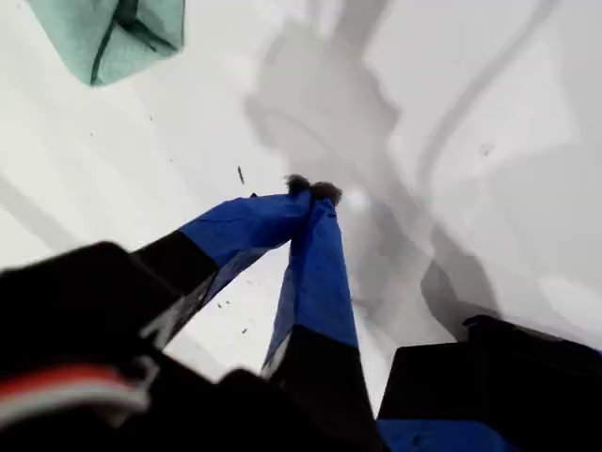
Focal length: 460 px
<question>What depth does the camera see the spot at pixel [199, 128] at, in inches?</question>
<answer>Depth: 9.9in.</answer>
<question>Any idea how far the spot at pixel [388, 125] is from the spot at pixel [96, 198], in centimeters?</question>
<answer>About 20.1cm, straight-line.</answer>
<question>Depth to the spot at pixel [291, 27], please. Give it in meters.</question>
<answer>Its depth is about 0.215m.</answer>
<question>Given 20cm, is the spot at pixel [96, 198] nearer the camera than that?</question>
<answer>no</answer>
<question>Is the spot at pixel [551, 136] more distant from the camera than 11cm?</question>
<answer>yes</answer>
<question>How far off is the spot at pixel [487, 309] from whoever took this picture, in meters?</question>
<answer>It's about 0.232m away.</answer>
